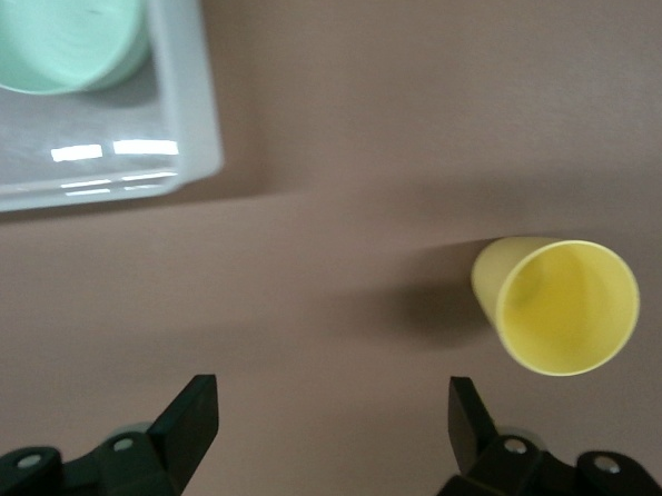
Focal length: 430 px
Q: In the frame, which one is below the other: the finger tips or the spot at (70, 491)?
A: In the frame, the spot at (70, 491) is below the finger tips.
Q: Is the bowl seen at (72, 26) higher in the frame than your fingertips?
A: Yes.
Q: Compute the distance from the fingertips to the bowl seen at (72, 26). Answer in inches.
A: It measures 11.3 in.
